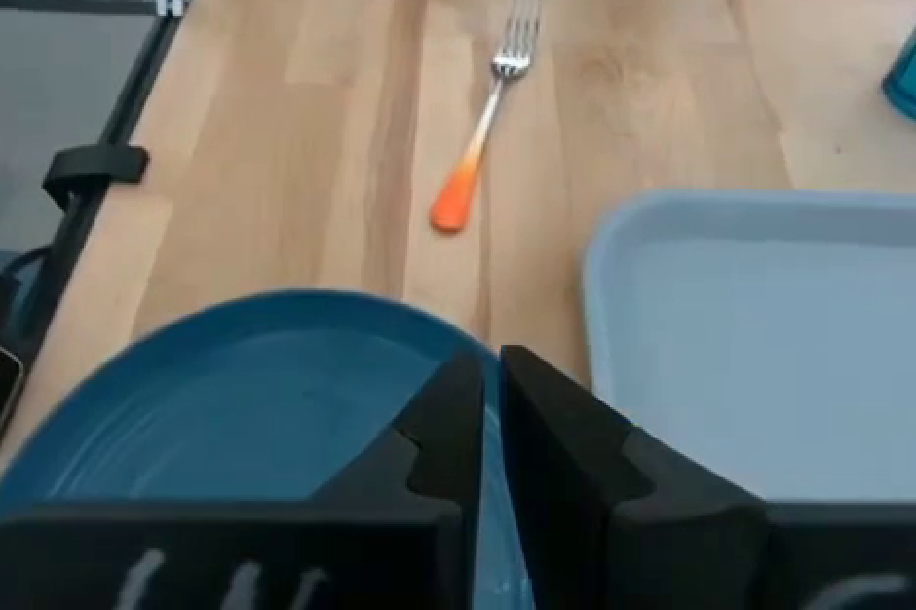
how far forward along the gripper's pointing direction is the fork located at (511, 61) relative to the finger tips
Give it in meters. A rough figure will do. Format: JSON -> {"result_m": 0.36}
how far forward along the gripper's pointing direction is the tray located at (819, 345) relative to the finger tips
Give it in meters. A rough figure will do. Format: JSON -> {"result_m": 0.19}
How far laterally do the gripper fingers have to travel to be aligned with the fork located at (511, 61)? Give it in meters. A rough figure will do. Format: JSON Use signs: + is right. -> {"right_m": 0.05}
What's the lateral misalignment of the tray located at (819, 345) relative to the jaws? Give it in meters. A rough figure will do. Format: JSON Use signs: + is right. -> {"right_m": 0.19}
